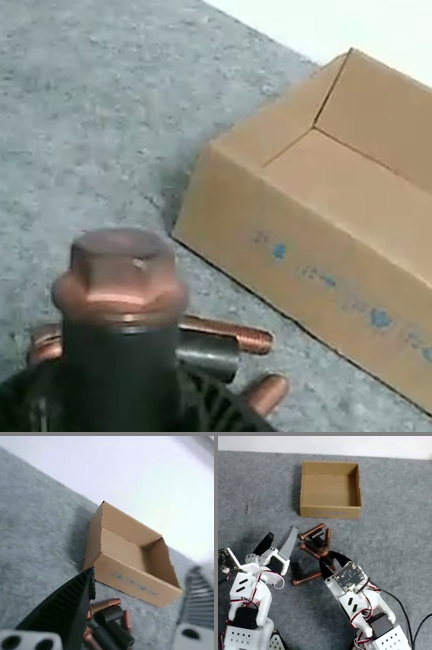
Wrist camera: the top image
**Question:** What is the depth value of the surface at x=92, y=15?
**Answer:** Estimated at 445 millimeters.

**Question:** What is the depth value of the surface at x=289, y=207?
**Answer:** Estimated at 264 millimeters.

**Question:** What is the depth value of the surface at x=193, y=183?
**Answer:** Estimated at 286 millimeters.

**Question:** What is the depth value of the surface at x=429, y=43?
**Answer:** Estimated at 450 millimeters.

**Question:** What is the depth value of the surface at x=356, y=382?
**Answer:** Estimated at 275 millimeters.

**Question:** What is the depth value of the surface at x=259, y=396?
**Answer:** Estimated at 247 millimeters.

